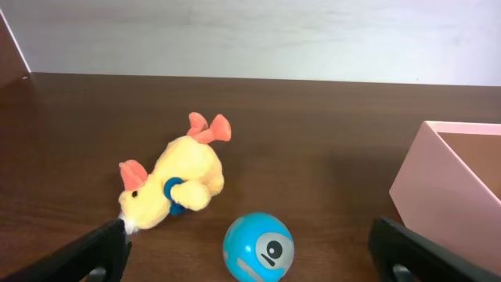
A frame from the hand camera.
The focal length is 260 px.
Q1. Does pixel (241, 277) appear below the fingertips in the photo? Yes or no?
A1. Yes.

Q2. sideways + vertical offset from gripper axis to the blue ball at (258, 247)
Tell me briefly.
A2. Jog 0.6 centimetres right and 8.0 centimetres down.

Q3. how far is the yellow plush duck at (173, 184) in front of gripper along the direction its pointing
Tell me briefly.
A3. 13.3 centimetres.

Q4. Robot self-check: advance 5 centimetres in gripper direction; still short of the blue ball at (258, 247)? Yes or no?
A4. yes

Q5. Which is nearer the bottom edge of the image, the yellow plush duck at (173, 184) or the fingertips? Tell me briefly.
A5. The fingertips are closer to the bottom edge than the yellow plush duck at (173, 184).

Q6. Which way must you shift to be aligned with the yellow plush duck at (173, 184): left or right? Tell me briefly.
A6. Left for the yellow plush duck at (173, 184).

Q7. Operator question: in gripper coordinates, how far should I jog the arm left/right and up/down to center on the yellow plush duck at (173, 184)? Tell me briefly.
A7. Go 7.6 centimetres left and 7.4 centimetres down.

